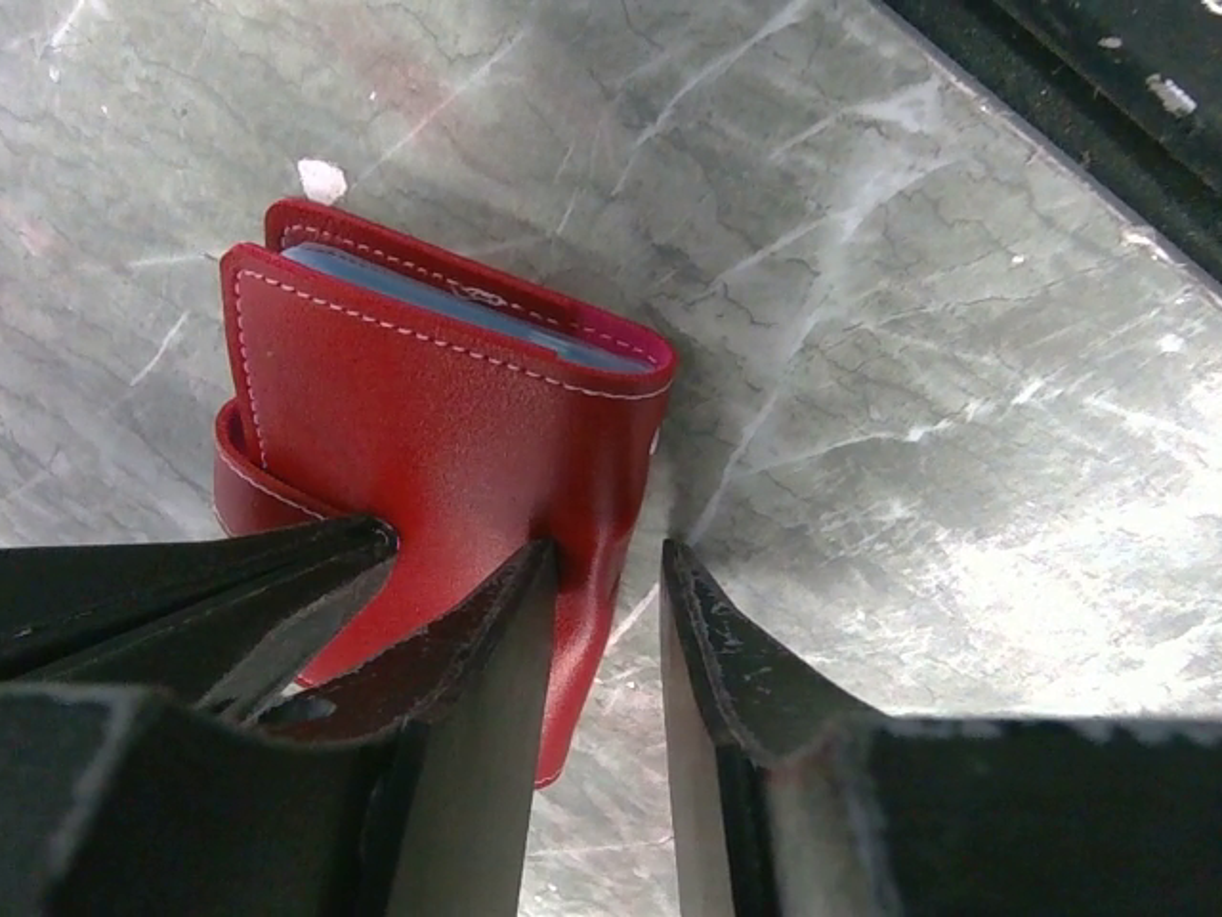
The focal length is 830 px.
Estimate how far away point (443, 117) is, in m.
0.128
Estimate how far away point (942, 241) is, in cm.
11.1
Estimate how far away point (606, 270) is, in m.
0.131
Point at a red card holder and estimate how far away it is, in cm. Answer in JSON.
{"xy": [407, 419], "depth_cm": 13.7}
